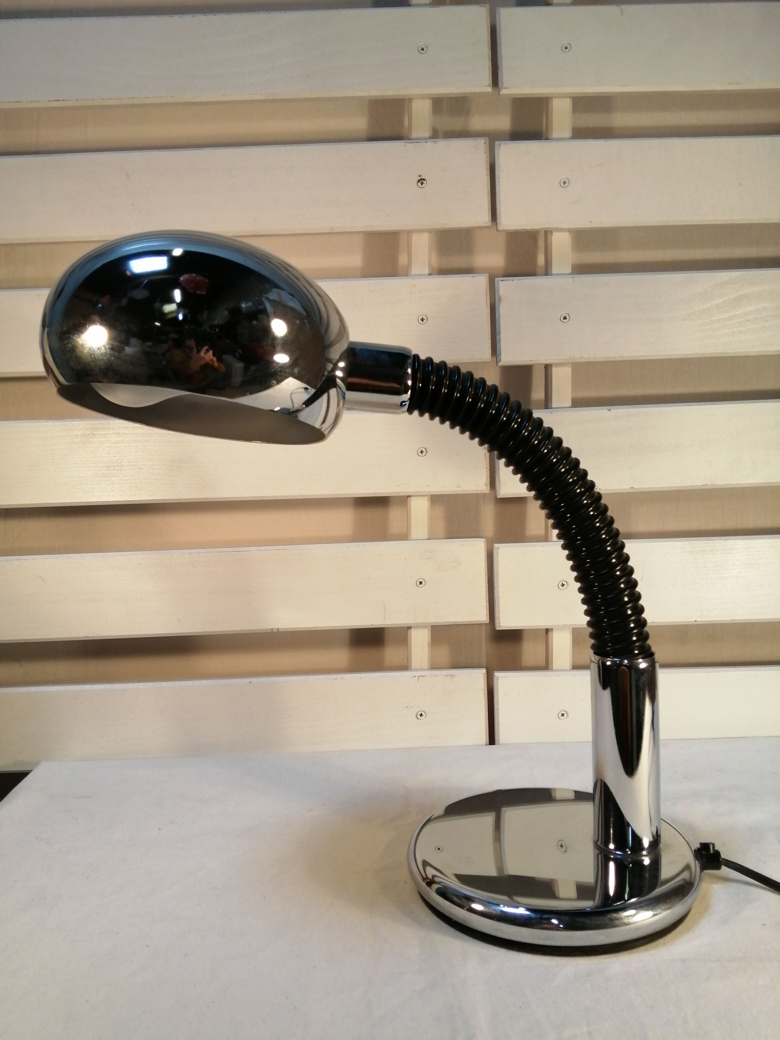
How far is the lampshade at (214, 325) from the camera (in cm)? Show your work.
Opposite edges: (44, 307), (347, 358)
Real size: about 17.7 cm
Apparent size = sqrt((347 - 44)^2 + (358 - 307)^2) = 307 px
Focal length: about 780 px
Depth = focal length * real size / apparent size = 780 * 17.7 / 307 = 45.0 cm
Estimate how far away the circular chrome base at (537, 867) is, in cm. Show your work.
Opposite edges: (409, 869), (702, 869)
Real size: about 17.7 cm
Apparent size = 702 - 409 = 293 px
Depth = focal length * real size / apparent size = 780 * 17.7 / 293 = 47.1 cm
